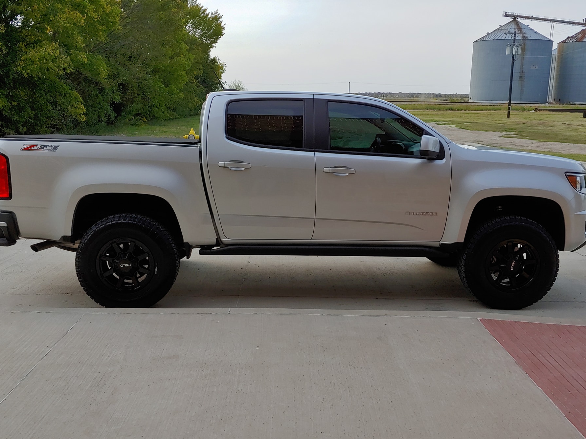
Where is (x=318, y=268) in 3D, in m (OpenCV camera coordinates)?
(0.30, 0.56, 6.92)

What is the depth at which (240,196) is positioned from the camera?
206 inches

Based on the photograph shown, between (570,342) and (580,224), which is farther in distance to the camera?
(580,224)

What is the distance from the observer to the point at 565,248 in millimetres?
5602

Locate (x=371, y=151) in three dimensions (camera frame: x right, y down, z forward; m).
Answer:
(0.70, -0.61, 5.39)

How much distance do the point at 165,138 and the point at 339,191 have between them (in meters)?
1.91

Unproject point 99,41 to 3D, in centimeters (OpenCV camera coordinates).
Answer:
(-1051, -967, 3252)

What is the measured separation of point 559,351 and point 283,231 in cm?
243

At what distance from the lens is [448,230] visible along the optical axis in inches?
213

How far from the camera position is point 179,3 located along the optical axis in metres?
39.4

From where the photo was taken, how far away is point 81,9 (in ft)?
82.2

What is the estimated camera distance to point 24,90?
80.7 feet

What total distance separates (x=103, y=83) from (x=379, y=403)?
102ft

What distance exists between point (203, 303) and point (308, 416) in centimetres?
254

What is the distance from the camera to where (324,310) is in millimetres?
4882

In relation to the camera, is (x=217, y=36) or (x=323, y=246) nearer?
(x=323, y=246)

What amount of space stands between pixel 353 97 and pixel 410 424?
318cm

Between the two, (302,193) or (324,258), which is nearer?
(302,193)

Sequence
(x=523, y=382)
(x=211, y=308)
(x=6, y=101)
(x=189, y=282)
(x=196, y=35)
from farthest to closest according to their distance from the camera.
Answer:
(x=196, y=35)
(x=6, y=101)
(x=189, y=282)
(x=211, y=308)
(x=523, y=382)

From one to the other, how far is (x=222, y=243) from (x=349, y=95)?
1782 mm

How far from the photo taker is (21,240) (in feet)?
26.1

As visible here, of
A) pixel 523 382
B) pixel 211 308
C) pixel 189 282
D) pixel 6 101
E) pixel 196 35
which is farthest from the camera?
pixel 196 35

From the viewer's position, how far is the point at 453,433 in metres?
3.10
